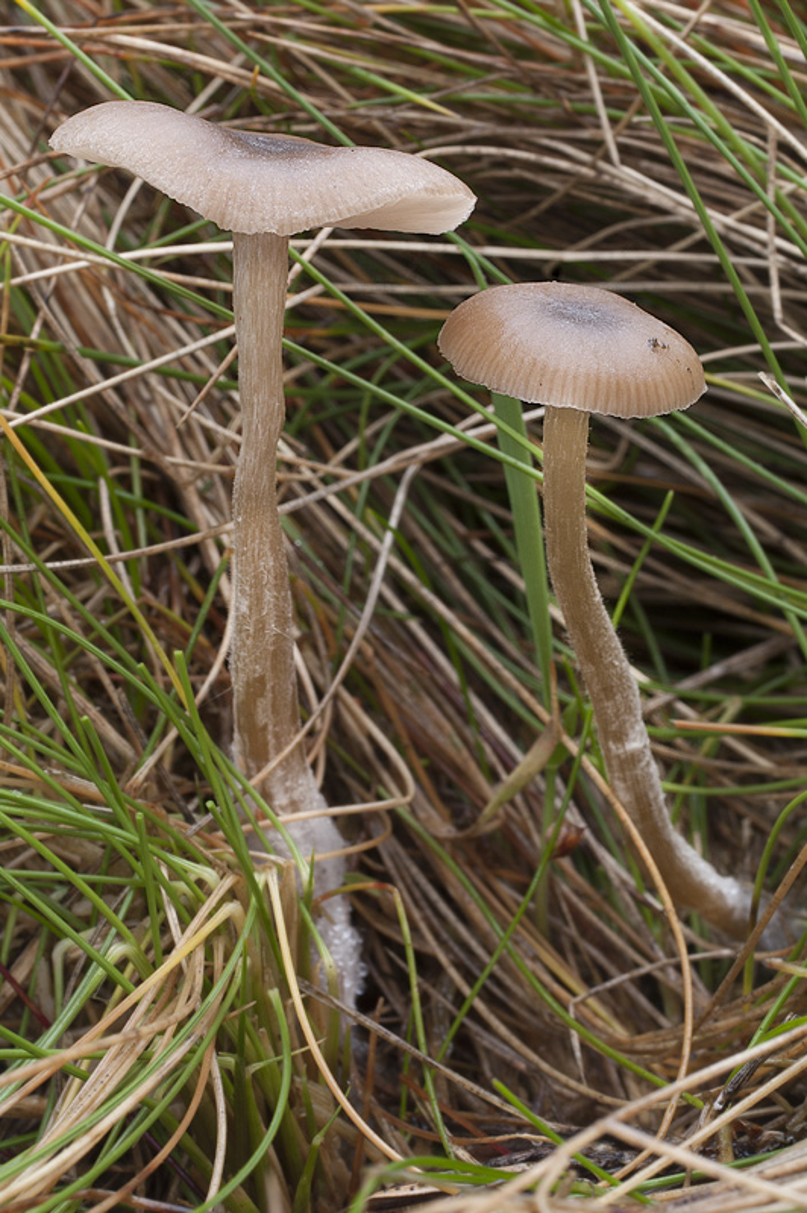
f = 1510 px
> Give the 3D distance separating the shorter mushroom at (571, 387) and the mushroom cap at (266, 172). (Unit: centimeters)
2.9 cm
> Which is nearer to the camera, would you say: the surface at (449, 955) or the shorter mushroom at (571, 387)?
the shorter mushroom at (571, 387)
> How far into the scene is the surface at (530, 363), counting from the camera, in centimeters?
12.3 cm
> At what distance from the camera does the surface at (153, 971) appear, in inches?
5.1 in
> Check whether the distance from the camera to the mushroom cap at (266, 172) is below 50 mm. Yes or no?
no
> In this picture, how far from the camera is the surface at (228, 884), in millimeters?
134 mm
